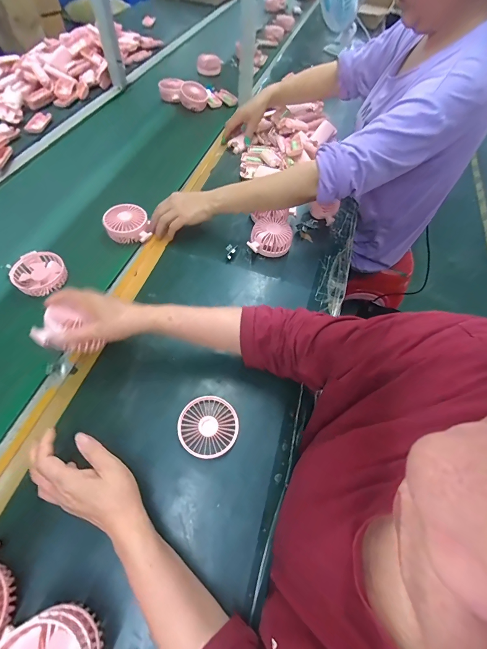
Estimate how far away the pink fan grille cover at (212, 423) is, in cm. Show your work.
Endpoints: (208, 395), (208, 459)
Physical size ≈ 9.8 cm
Size in the image = 459 - 395 = 64 px
Focal length ≈ 300 px
Depth = focal length × physical size / size in the image = 300 × 9.8 / 64 = 45.9 cm
